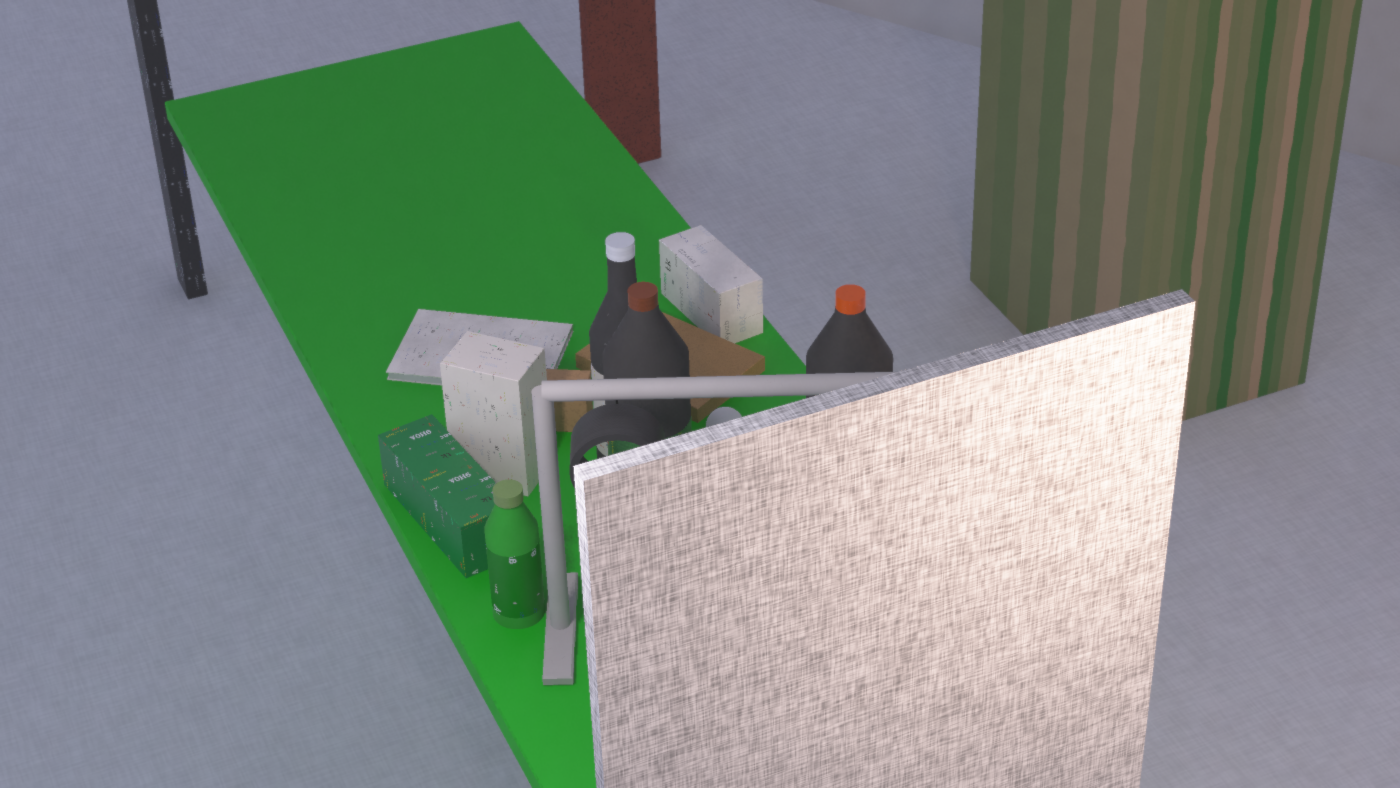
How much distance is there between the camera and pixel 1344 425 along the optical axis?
13.944 feet

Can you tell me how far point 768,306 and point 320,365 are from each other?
70.53 inches

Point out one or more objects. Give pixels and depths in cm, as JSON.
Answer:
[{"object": "box", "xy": [711, 285], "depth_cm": 286.6}]

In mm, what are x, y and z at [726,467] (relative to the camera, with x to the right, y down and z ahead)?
(21, 57, 1917)

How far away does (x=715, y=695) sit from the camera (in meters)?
2.053

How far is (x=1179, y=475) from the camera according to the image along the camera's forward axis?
415.1 centimetres

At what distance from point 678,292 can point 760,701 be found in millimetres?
953

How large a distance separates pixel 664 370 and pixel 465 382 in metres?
0.268

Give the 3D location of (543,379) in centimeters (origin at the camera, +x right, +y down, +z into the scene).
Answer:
(-16.9, -1.6, 265.5)

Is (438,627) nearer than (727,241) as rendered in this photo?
Yes

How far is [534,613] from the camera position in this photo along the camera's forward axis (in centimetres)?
250.9

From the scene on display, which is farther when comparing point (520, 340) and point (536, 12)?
point (536, 12)

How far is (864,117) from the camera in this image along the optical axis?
5134 millimetres

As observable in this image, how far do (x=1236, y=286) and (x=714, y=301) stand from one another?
5.073ft

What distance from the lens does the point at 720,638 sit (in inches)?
79.47

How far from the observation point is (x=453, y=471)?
8.565 ft

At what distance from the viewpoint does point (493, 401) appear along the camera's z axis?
2623 millimetres

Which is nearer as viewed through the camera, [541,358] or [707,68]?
[541,358]
